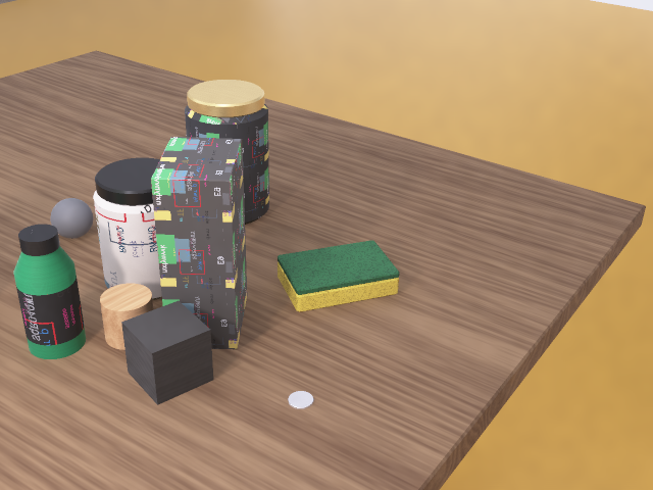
Is the surface at (556, 307) in front of the block at (168, 351), as seen from the camera? Answer yes or no.
Answer: No.
what depth is the cylinder at (122, 308) at
Answer: 701 mm.
How far away from the viewer does the surface at (21, 115) sit?
Answer: 1182 mm.
Please compare the coin at (300, 400) and the ball at (71, 217) and say which is nearer to the camera.
Answer: The coin.
